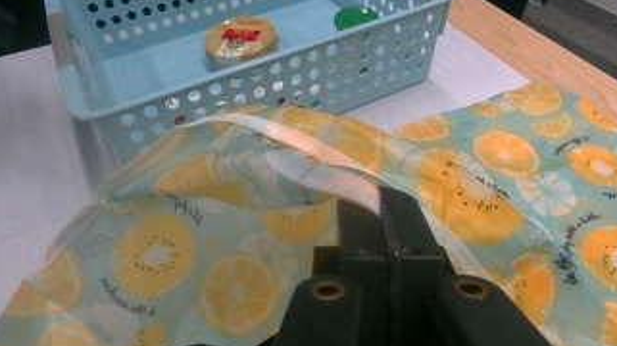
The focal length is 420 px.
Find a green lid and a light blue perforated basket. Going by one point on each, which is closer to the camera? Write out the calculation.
Green lid: at (352, 14), depth ≈ 35.7 cm
Light blue perforated basket: at (131, 18), depth ≈ 41.5 cm
Depths: 35.7 < 41.5
Closer: green lid
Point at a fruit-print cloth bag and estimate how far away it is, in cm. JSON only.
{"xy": [564, 216], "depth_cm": 28.6}
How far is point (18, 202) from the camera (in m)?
0.316
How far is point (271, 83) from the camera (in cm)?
29.7
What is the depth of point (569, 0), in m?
1.600
